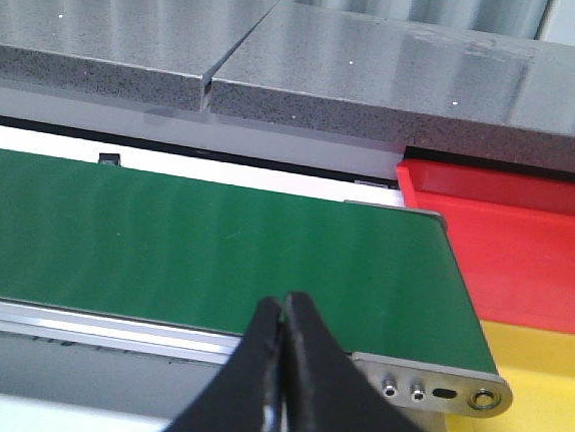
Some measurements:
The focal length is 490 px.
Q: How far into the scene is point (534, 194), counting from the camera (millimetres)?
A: 540 millimetres
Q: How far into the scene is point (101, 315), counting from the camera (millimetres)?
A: 248 millimetres
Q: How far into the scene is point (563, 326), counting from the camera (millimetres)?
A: 343 millimetres
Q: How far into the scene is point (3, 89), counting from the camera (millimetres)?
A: 530 millimetres
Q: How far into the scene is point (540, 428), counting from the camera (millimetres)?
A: 308 millimetres
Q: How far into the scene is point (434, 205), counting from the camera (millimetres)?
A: 530 millimetres
